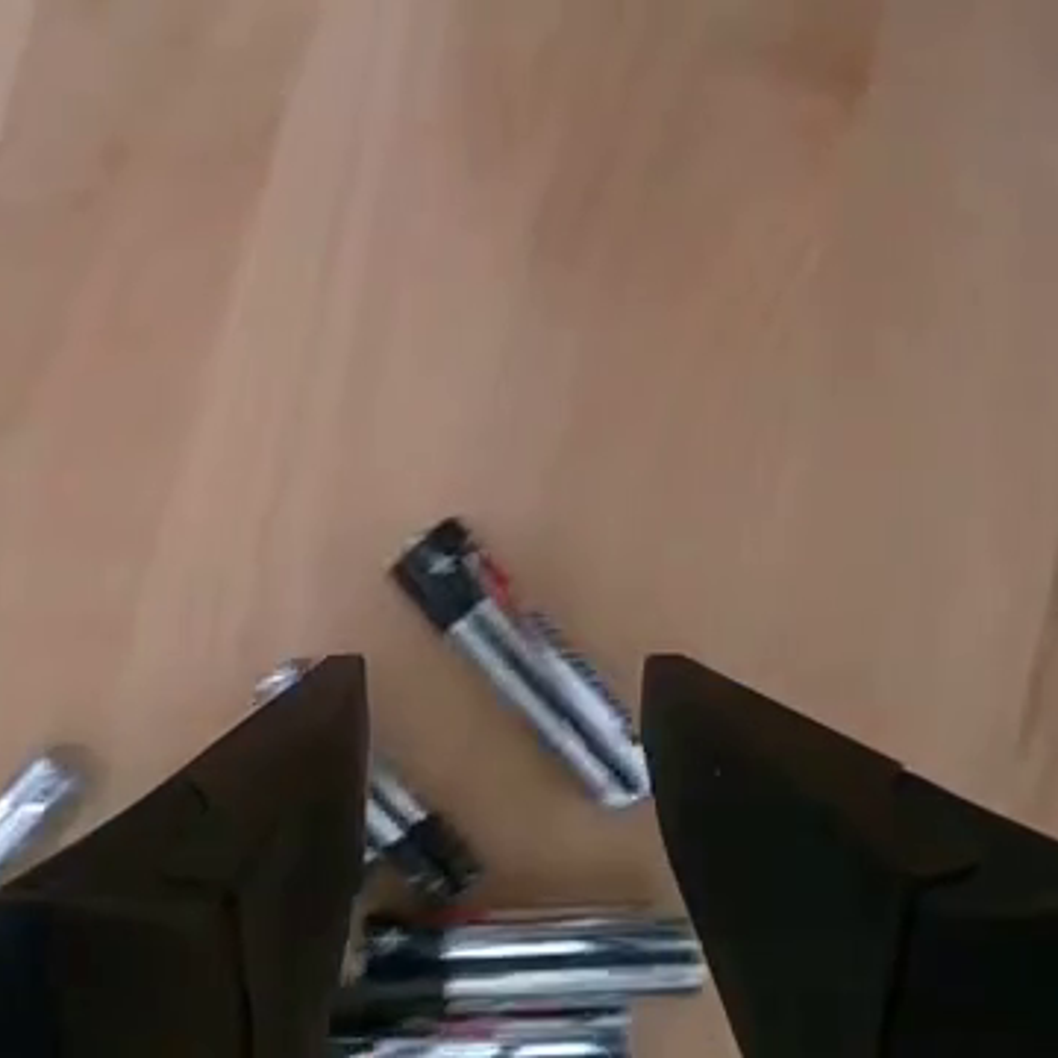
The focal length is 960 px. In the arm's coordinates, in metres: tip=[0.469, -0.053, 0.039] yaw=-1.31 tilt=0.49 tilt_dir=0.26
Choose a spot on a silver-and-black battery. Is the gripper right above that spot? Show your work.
Silver-and-black battery: at (451, 574)
Where the gripper would land: (497, 699)
Gap right in the image ≈ -0.007 m
Gap up in the image ≈ 0.019 m
Image right, in the arm's axes = (cos(yaw), sin(yaw)) = (cos(-1.31), sin(-1.31)) = (0.258, -0.966)
Image up, in the arm's axes = (-sin(yaw), cos(yaw)) = (0.966, 0.258)
Move = gap right × image right + gap up × image up = -0.007 × (0.258, -0.966) + 0.019 × (0.966, 0.258) = (0.017, 0.012) m
Target = tip + move = (0.469, -0.053) + (0.017, 0.012) = (0.486, -0.041) m
Length of the move = √(0.017² + 0.012²) = 0.021 m
Lined up (within 0.02 m)? 0.021 ≥ 0.02, so no
